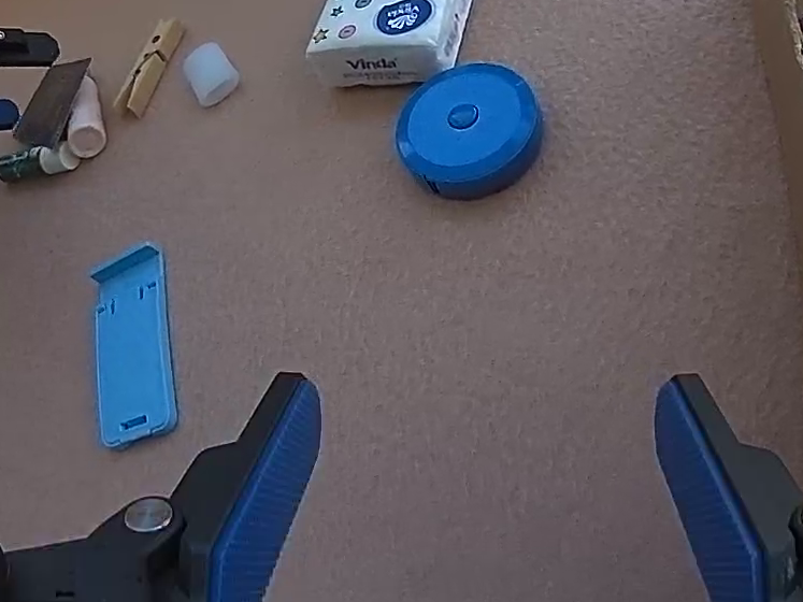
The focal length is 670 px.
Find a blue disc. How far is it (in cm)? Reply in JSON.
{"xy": [472, 125], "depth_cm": 21.7}
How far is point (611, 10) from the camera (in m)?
0.243
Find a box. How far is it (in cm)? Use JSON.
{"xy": [395, 13], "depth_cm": 23.3}
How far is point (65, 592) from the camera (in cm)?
6.0
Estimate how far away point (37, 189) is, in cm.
29.6
